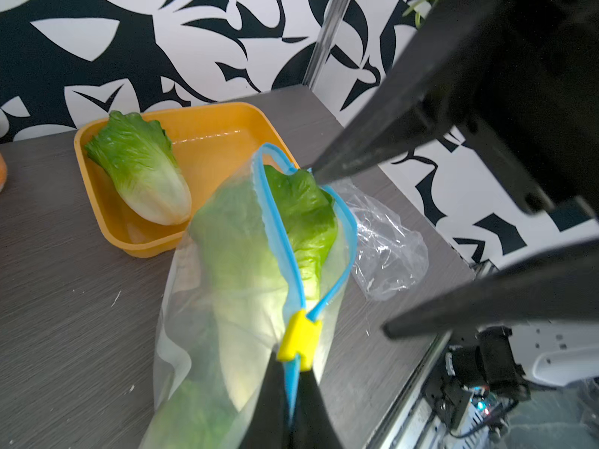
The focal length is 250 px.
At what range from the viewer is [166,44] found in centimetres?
46.9

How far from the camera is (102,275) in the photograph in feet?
1.185

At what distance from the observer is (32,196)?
0.370 metres

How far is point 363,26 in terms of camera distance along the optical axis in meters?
0.656

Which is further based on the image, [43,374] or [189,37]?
[189,37]

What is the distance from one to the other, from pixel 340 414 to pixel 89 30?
69.8cm

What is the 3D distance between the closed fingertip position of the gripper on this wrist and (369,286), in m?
0.445

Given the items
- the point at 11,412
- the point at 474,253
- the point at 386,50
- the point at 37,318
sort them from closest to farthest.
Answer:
1. the point at 11,412
2. the point at 37,318
3. the point at 386,50
4. the point at 474,253

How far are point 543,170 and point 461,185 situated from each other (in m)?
0.646

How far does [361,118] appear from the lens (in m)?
0.103

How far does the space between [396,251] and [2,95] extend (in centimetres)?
73.6

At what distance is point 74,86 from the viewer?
0.415 metres

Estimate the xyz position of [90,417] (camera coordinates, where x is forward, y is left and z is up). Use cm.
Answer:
(29.3, 25.2, -21.6)

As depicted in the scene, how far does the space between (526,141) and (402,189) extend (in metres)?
0.712

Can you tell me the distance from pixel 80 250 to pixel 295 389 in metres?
0.444

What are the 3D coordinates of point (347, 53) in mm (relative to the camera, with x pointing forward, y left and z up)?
(716, -135, 461)

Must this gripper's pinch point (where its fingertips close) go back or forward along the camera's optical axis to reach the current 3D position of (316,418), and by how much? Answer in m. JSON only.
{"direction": "back", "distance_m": 0.033}

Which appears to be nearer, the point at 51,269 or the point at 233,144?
the point at 51,269

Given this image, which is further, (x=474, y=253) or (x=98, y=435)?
(x=474, y=253)

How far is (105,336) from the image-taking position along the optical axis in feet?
1.089

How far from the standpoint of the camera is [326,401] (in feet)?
1.311

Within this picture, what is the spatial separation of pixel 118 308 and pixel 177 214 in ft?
0.496

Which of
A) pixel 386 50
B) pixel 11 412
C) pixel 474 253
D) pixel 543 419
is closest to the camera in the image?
pixel 11 412

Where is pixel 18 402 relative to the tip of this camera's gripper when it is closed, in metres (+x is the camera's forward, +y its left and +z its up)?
(0.178, 0.318, -0.144)

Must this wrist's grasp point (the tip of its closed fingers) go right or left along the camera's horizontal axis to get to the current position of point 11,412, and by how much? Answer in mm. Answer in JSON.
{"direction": "left", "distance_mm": 319}

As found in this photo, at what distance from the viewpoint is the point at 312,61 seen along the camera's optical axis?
2.571 ft

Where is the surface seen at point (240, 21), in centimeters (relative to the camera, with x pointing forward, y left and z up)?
(54.0, 13.3, 42.7)
